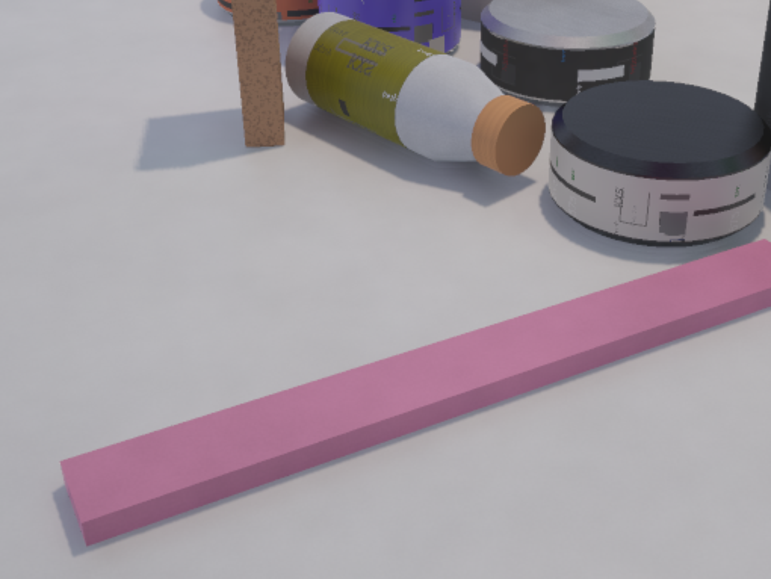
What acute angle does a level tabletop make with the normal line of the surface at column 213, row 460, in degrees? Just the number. 90
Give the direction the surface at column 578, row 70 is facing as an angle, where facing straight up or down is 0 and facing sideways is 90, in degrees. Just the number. 90
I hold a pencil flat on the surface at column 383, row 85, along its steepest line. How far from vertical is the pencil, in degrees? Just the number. 30
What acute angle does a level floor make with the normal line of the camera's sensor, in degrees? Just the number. 33
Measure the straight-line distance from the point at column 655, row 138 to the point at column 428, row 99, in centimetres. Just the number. 9
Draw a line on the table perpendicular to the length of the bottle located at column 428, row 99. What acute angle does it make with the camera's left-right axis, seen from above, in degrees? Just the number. 41
